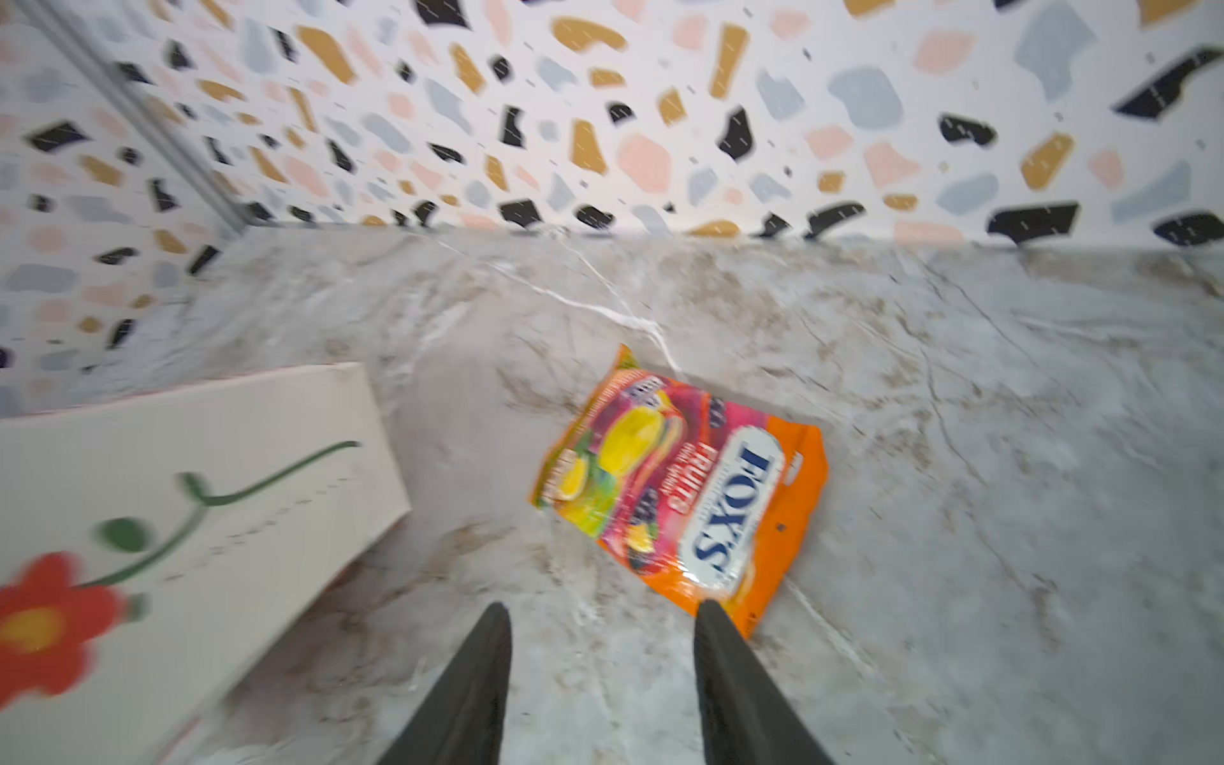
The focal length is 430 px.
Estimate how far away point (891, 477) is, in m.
0.27
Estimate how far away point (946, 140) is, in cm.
33.5
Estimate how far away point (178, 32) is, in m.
0.49
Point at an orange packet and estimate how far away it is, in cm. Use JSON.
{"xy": [682, 476], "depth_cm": 26.2}
